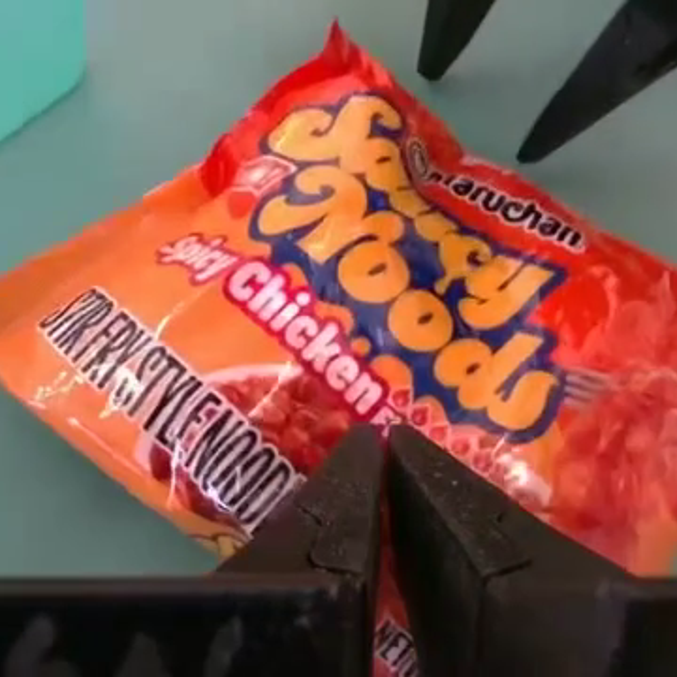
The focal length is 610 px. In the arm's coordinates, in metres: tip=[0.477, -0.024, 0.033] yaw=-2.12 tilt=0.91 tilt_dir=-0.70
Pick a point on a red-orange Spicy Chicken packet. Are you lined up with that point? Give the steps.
Red-orange Spicy Chicken packet: pixel (378, 367)
Going straight down, the gripper lands at: (349, 500)
Gap right in the picture ≈ -0.003 m
Gap up in the picture ≈ 0.012 m
Picture right, in the arm's axes = (cos(yaw), sin(yaw)) = (cos(-2.12), sin(-2.12)) = (-0.522, -0.853)
Picture up, in the arm's axes = (-sin(yaw), cos(yaw)) = (0.853, -0.522)
Move = gap right × picture right + gap up × picture up = -0.003 × (-0.522, -0.853) + 0.012 × (0.853, -0.522) = (0.012, -0.004) m
Goal = tip + move = (0.477, -0.024) + (0.012, -0.004) = (0.489, -0.028) m
Length of the move = √(0.012² + (-0.004)²) = 0.013 m
Lined up (within 0.02 m)? 0.013 < 0.02, so yes
